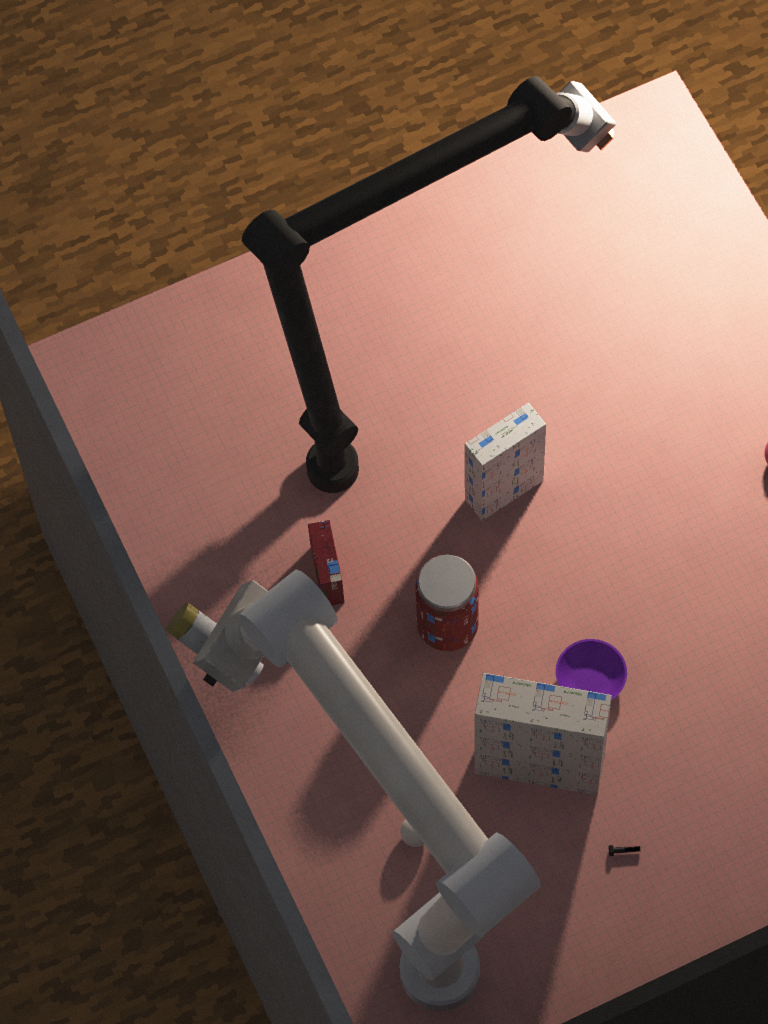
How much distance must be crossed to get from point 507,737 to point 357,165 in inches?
58.89

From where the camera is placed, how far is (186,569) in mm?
3903

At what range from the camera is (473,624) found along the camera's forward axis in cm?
380.3

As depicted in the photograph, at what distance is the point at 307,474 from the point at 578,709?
0.574 meters

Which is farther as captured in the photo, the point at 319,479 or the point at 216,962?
the point at 216,962

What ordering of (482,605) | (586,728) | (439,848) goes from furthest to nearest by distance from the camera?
1. (482,605)
2. (586,728)
3. (439,848)

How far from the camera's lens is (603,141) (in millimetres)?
3664

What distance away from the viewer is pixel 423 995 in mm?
3621

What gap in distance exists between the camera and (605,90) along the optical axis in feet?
16.084

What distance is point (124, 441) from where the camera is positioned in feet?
13.070

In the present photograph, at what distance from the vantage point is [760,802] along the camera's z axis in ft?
12.297

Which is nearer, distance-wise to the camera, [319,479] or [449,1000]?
[449,1000]

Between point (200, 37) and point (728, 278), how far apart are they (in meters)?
1.282

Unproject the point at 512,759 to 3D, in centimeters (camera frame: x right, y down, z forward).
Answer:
(15.9, 30.7, 369.9)

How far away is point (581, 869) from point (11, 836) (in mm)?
1043

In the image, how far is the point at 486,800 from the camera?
375.9 cm

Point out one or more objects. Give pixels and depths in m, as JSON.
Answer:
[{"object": "jar", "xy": [447, 603], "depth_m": 3.718}]

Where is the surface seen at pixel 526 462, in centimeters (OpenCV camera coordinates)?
(18.4, -6.4, 385.2)
